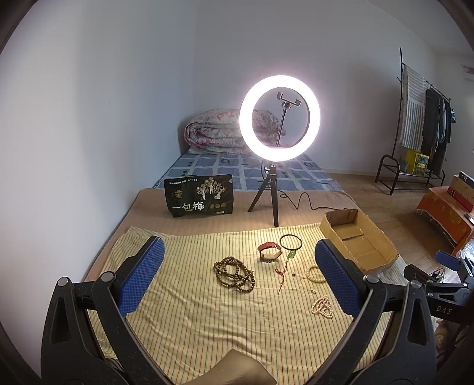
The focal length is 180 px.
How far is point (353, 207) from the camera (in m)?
0.701
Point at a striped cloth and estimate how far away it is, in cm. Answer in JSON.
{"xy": [188, 320], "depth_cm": 29.8}
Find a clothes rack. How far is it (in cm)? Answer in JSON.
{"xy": [394, 169], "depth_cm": 151.0}
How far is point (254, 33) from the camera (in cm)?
128.3
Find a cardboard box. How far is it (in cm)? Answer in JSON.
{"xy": [363, 243], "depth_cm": 48.1}
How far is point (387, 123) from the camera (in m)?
1.612
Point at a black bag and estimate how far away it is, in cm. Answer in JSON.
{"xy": [191, 194], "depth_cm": 60.2}
